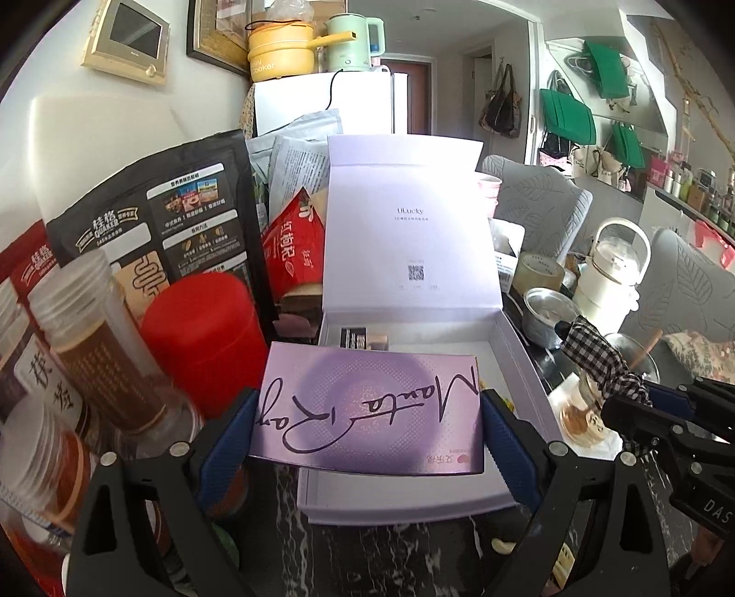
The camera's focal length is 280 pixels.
camera proximity point [465, 437] vs point [589, 177] - point [465, 437]
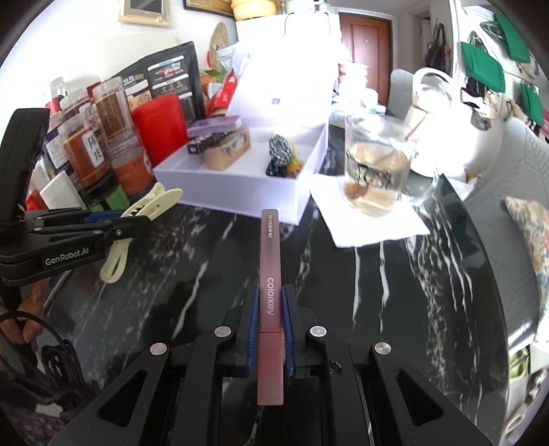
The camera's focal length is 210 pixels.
camera proximity point [363, 271] vs point [259, 190] - point [363, 271]
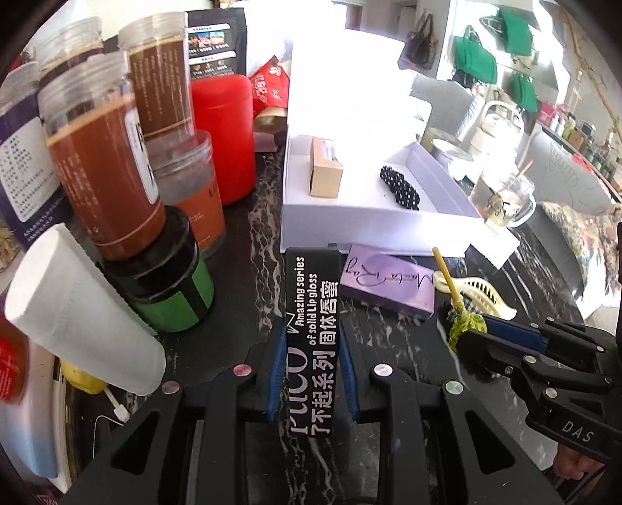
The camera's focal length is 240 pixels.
camera proximity point [384, 251] vs point [377, 64] - point [384, 251]
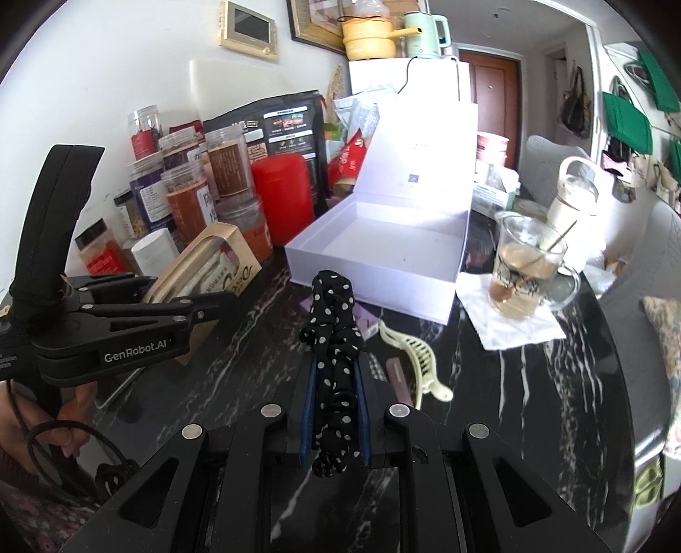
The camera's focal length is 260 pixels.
camera proximity point [533, 378] vs point [200, 86] - point [533, 378]
